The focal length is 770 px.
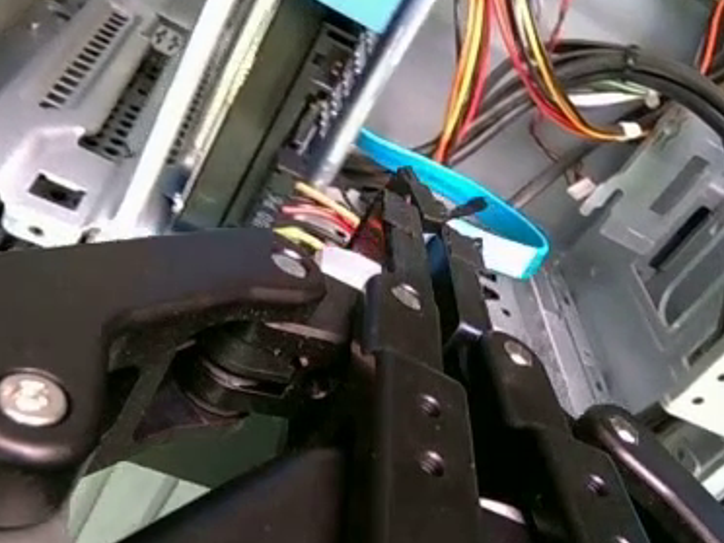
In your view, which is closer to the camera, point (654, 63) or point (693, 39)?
point (654, 63)

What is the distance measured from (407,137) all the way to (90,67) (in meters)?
0.138

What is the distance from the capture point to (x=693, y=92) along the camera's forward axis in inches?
10.03

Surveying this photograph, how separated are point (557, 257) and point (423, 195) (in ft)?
0.676

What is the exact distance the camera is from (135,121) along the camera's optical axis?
232mm

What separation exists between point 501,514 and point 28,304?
0.059m

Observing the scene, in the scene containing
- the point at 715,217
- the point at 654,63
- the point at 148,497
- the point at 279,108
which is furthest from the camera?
the point at 148,497

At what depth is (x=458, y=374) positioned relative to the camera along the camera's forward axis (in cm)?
13.0

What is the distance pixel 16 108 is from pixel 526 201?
0.663ft

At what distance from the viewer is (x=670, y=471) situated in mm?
113

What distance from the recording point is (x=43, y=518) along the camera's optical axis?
6.8 centimetres

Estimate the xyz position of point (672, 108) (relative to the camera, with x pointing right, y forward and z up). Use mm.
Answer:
(111, 278, 59)

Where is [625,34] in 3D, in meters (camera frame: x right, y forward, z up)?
(0.107, 0.316, 0.096)

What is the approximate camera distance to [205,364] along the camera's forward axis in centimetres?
11.2

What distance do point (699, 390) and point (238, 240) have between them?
0.501ft

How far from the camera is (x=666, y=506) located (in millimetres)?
106

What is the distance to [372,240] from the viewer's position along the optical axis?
15.4cm

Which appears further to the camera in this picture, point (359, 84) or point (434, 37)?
point (434, 37)

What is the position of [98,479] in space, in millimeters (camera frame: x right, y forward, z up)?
(-164, 472, -129)

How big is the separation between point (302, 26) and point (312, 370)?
81mm

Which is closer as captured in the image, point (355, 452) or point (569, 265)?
point (355, 452)

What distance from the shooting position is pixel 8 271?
0.264ft

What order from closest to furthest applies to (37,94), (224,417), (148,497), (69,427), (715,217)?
(69,427) < (224,417) < (37,94) < (715,217) < (148,497)
